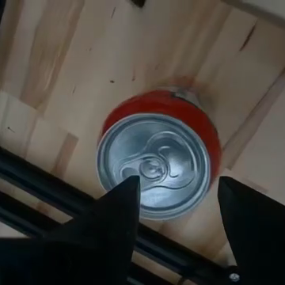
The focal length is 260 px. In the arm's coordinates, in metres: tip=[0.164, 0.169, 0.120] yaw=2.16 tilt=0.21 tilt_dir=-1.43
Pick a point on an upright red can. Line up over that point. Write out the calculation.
Upright red can: at (156, 162)
Spot straight below the gripper: (186, 171)
Gap right in the picture ≈ -0.015 m
Gap up in the picture ≈ 0.004 m
Picture right, in the arm's axes = (cos(yaw), sin(yaw)) = (cos(2.16), sin(2.16)) = (-0.556, 0.831)
Picture up, in the arm's axes = (-sin(yaw), cos(yaw)) = (-0.831, -0.556)
Move = gap right × picture right + gap up × picture up = -0.015 × (-0.556, 0.831) + 0.004 × (-0.831, -0.556) = (0.005, -0.015) m
New position = tip + move = (0.164, 0.169) + (0.005, -0.015) = (0.169, 0.154) m
Length of the move = √(0.005² + (-0.015)²) = 0.016 m
Lined up before moving (within 0.02 m)? 0.016 < 0.02, so yes
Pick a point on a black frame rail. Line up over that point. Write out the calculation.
Black frame rail: at (22, 171)
Spot straight below the gripper: (186, 171)
Gap right in the picture ≈ -0.181 m
Gap up in the picture ≈ -0.047 m
Picture right, in the arm's axes = (cos(yaw), sin(yaw)) = (cos(2.16), sin(2.16)) = (-0.556, 0.831)
Picture up, in the arm's axes = (-sin(yaw), cos(yaw)) = (-0.831, -0.556)
Move = gap right × picture right + gap up × picture up = -0.181 × (-0.556, 0.831) + (-0.047) × (-0.831, -0.556) = (0.140, -0.124) m
New position = tip + move = (0.164, 0.169) + (0.140, -0.124) = (0.304, 0.045) m
Length of the move = √(0.140² + (-0.124)²) = 0.187 m
Lined up before moving (within 0.02 m)? 0.187 ≥ 0.02, so no
